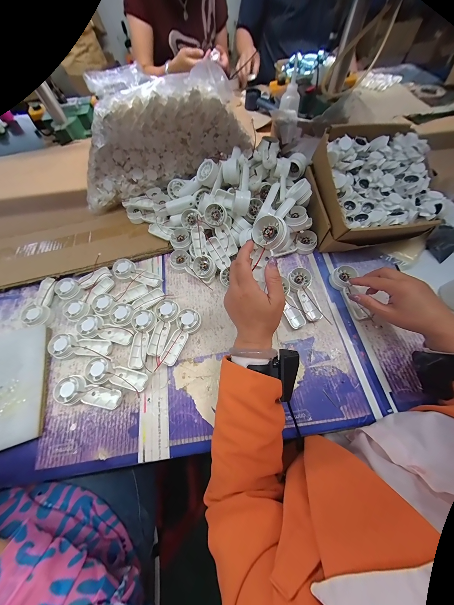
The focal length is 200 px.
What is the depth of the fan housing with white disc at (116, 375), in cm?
35.8
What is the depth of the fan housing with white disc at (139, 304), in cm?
41.8
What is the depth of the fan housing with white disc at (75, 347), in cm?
38.1
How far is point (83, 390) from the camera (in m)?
0.334
